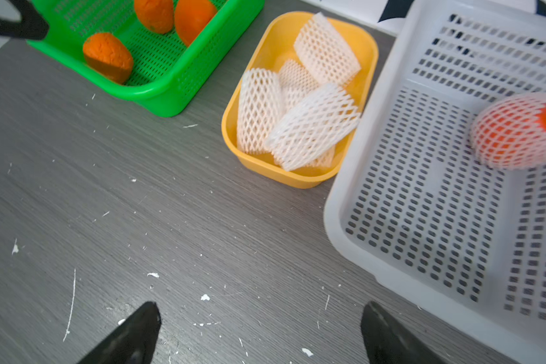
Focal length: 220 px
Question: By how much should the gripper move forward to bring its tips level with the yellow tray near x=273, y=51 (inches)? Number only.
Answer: 13.6

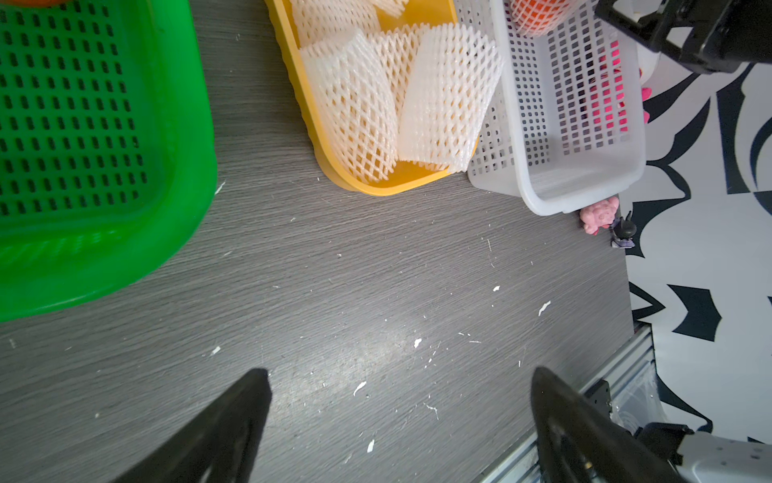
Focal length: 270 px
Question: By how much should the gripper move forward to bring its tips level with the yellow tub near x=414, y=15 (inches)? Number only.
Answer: 10.2

